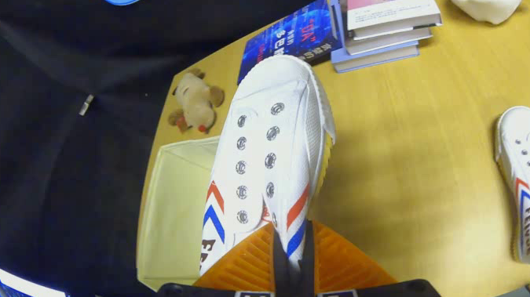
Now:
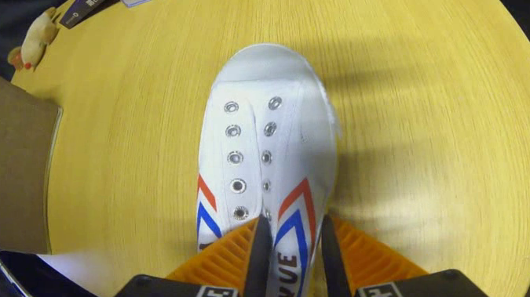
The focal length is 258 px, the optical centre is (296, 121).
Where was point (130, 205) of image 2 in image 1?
[450, 224]
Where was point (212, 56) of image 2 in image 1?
[472, 114]
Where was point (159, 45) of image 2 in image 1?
[415, 108]
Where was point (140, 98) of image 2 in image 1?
[426, 149]
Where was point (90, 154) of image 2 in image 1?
[385, 200]
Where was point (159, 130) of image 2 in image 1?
[459, 168]
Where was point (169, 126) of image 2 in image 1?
[466, 164]
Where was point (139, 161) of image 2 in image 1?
[450, 192]
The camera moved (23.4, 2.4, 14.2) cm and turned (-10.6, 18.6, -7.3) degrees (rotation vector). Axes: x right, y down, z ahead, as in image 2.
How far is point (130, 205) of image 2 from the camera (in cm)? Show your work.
In image 1: (450, 224)
Lens distortion: too large to triangulate
Depth by eye ≈ 19.0 cm
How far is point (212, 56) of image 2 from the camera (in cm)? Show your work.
In image 1: (472, 114)
Lens distortion: too large to triangulate
Depth by eye ≈ 24.0 cm
